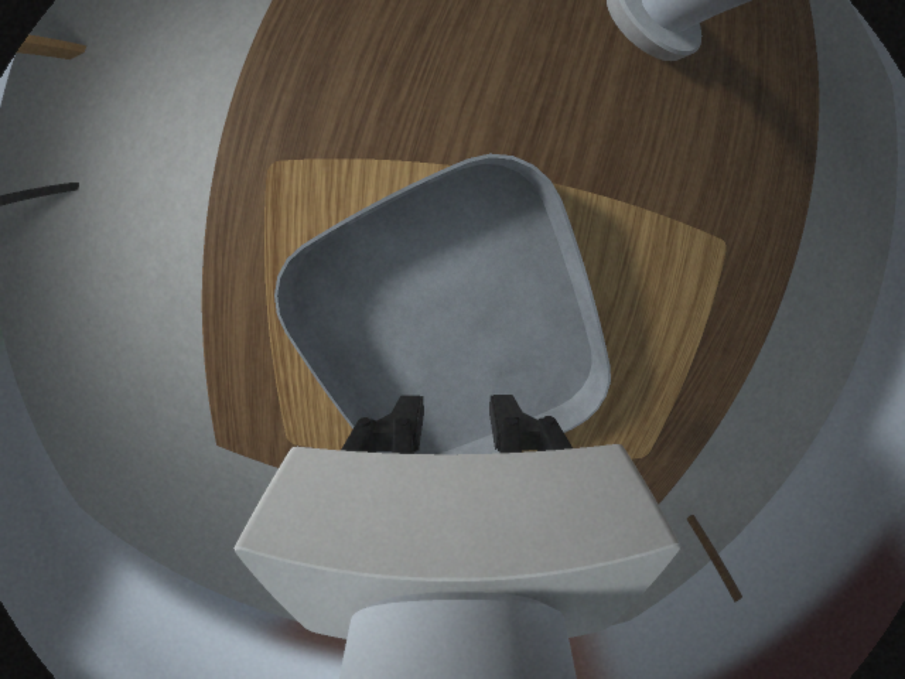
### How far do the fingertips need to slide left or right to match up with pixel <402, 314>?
4.0 centimeters left

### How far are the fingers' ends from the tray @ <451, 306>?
approximately 10.6 centimeters

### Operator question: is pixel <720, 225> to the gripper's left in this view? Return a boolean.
false

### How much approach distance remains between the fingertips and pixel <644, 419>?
approximately 12.5 centimeters

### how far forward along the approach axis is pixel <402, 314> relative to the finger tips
approximately 10.3 centimeters

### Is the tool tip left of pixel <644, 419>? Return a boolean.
true

